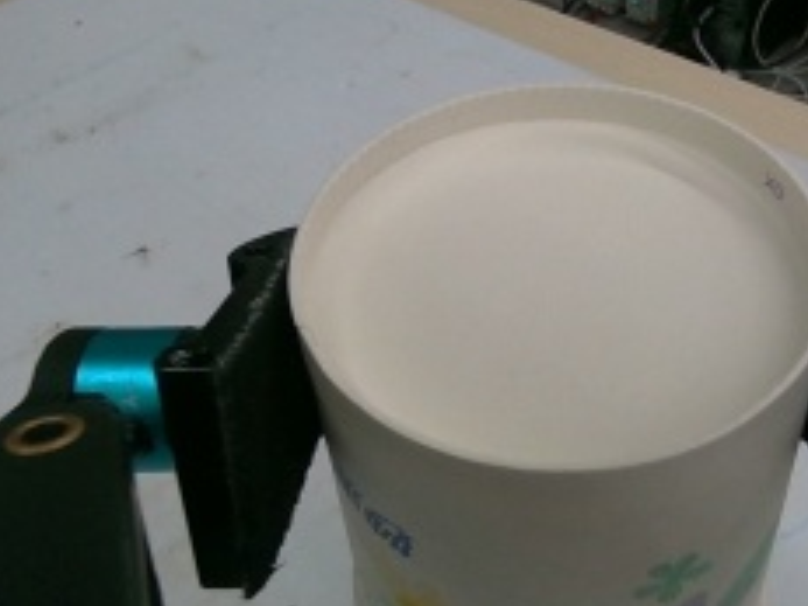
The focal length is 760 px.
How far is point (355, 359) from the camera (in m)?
0.084
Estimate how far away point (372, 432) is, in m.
0.076
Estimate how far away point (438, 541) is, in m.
0.081
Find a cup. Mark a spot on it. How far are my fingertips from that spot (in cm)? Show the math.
Where the fingertips would meet: at (553, 362), depth ≈ 11.2 cm
Cup: at (561, 281), depth ≈ 9.0 cm
Forward = object depth - fingertip depth = 9.0 - 11.2 = -2.2 cm
Right of the fingertips ≈ -0.1 cm
Down from the fingertips ≈ -1.1 cm
Distance = √(forward² + right² + down²) = √((-2.2)² + (-0.1)² + (-1.1)²) = 2.5 cm
